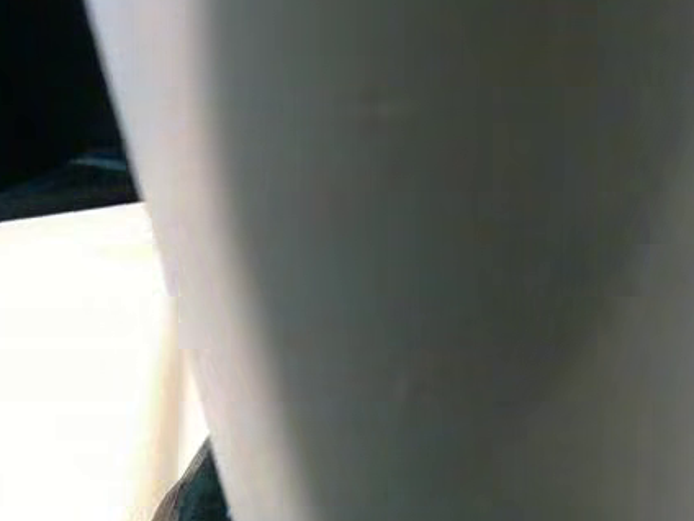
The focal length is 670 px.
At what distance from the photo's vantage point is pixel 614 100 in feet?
0.135

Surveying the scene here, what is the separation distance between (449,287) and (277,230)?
13mm

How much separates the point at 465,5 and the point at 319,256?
0.061 feet

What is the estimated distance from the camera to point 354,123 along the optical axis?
43 millimetres

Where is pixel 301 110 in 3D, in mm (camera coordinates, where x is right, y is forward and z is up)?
(-3, 43, 10)

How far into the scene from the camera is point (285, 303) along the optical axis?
4.9 centimetres

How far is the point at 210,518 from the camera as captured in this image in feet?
0.212

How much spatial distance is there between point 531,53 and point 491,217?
0.011m

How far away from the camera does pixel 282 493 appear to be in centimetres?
5.6

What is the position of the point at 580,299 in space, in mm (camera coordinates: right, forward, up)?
(16, 46, -3)

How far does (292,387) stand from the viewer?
0.169 feet

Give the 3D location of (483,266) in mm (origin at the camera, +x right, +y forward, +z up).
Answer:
(9, 45, 0)

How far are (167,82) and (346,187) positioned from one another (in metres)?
0.014

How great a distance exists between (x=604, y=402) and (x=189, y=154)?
3.5cm

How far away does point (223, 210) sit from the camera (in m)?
0.048

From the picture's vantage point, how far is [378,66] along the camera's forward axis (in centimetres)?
4.1

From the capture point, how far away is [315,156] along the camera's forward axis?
0.144 feet
